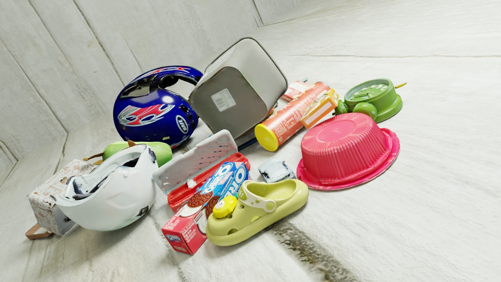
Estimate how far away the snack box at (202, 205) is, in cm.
69.2
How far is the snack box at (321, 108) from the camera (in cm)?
75.7
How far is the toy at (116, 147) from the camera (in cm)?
104.7
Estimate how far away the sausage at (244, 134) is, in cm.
102.7
